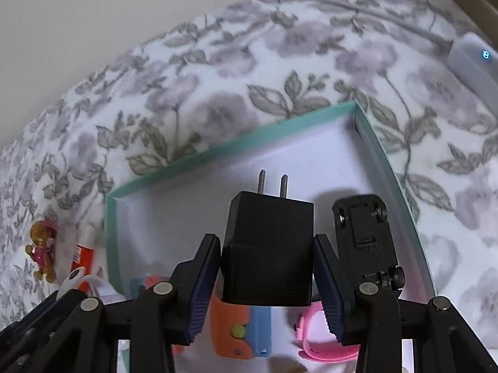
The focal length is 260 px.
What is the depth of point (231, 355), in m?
0.14
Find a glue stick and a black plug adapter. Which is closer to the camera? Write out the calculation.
Glue stick: pixel (83, 256), depth ≈ 21.0 cm
Black plug adapter: pixel (268, 244), depth ≈ 11.2 cm
Depths: 11.2 < 21.0
Closer: black plug adapter
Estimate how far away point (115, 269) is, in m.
0.18
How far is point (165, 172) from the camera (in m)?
0.20
